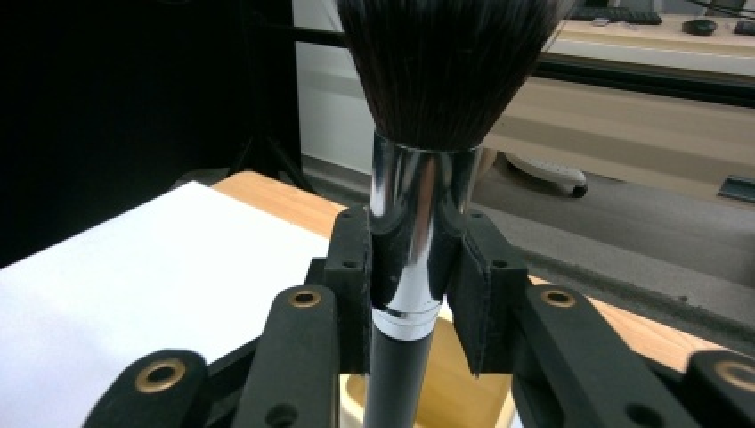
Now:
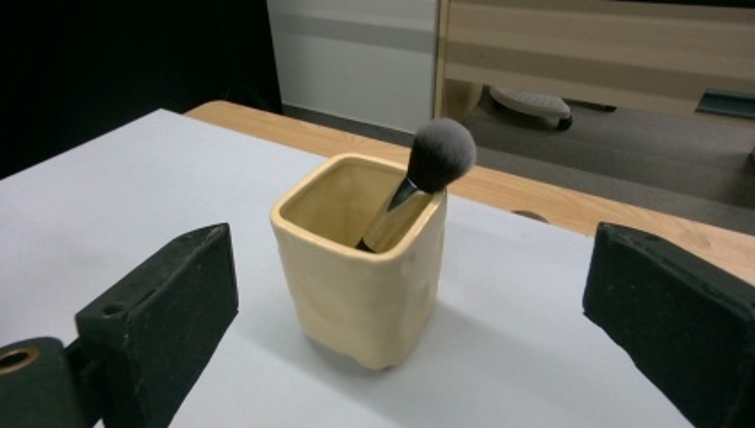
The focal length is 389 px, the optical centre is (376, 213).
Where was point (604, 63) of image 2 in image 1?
[624, 141]
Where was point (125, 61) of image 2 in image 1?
[155, 112]
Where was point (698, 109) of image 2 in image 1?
[720, 193]
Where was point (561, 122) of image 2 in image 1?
[576, 189]
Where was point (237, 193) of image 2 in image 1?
[269, 291]
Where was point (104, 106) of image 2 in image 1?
[129, 153]
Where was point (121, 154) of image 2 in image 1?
[151, 232]
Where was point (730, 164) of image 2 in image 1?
[749, 245]
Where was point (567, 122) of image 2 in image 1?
[582, 189]
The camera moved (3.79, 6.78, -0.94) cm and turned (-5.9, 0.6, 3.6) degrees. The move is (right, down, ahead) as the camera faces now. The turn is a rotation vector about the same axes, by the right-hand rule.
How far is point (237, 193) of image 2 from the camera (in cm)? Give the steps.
Same point in image 1: (269, 291)
Lens distortion: small
With the camera's turn undone = (269, 291) rotated by (5.9, -0.6, -3.6) degrees = (270, 257)
Shift in y = 257 - 193 = 64 px
Pixels from centre = 257 - 213 = 44 px
Depth = (focal length * move down - pixels from centre * move ahead) / shift = (389 * 6.78 - 44 * (-0.94)) / 64 = (2637.42 - (-41.36)) / 64 = 2678.78 / 64 = 41.9 cm
